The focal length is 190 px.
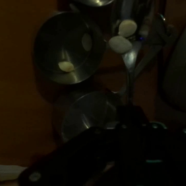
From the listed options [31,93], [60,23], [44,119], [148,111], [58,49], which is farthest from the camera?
[148,111]

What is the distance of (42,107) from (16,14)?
112mm

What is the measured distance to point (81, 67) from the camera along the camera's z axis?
0.22m

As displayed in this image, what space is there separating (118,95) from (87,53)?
0.07m

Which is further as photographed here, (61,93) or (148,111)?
(148,111)

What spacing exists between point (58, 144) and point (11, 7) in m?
0.19

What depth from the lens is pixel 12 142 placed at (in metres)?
0.26

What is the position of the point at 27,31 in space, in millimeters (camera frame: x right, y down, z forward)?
(-68, -64, 199)

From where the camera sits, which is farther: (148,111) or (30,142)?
(148,111)

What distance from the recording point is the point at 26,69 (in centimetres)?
21.5

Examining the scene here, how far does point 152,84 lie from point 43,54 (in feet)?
0.55

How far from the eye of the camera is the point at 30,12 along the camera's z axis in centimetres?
19.2

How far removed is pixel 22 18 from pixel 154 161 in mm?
178

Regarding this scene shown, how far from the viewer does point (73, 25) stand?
0.20 meters

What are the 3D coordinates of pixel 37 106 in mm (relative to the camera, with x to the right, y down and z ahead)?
(-70, 17, 241)

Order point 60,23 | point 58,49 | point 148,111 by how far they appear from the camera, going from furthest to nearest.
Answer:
point 148,111 → point 58,49 → point 60,23

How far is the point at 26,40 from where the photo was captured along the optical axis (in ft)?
0.66

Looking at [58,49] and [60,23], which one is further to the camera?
[58,49]

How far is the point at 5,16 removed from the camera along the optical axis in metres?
0.19

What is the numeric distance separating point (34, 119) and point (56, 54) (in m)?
0.10

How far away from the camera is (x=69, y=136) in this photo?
0.21m

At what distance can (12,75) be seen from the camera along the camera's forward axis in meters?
0.21

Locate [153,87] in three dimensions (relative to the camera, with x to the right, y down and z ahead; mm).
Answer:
(93, -8, 288)
